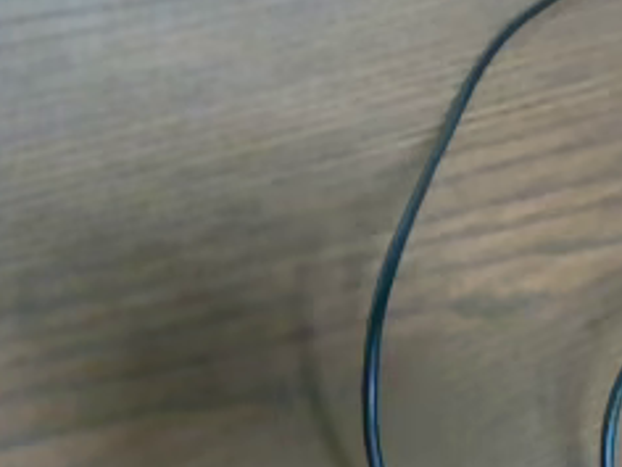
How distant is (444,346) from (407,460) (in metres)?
0.045

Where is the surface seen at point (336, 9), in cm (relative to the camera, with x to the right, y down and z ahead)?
(1.3, -10.4, 40.3)

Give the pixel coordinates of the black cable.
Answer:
(386, 299)

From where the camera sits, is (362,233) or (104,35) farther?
(104,35)

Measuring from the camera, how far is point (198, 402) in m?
0.311

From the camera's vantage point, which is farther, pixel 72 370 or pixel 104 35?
pixel 104 35

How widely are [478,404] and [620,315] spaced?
0.069m

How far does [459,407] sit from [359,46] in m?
0.174

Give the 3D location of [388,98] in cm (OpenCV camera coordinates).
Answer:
(3.5, -5.9, 37.7)

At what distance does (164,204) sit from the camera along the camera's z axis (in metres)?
0.353

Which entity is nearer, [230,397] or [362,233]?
[230,397]

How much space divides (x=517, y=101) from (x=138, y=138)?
0.163 meters

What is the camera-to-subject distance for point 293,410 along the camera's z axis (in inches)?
12.14

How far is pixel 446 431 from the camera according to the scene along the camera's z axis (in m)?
0.302

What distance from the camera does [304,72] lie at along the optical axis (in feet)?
1.264

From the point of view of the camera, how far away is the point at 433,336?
0.321 m

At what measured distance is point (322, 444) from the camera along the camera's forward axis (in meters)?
0.302

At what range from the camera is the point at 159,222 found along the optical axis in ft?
1.144
